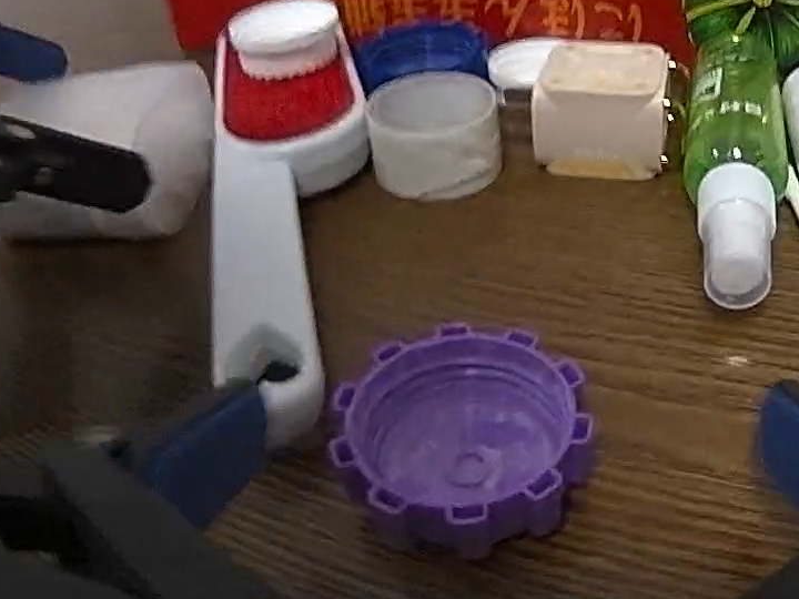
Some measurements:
### If a cloth were dragged sideways across the view toward the left, which would be the final one it met, the beige cube at (599, 108) or the purple cap at (459, 458)?
The purple cap

### If the photo were flipped upside down, which of the beige cube at (599, 108) or the purple cap at (459, 458) would end up nearer the bottom edge?
The beige cube

### In the camera image, which way should you not move to go from the beige cube at (599, 108) toward the purple cap at (459, 458), left or right?
Right

### If the gripper always grabs whichever remaining object is closest to the camera, would it grab the purple cap at (459, 458) earlier than the beige cube at (599, 108)?
Yes

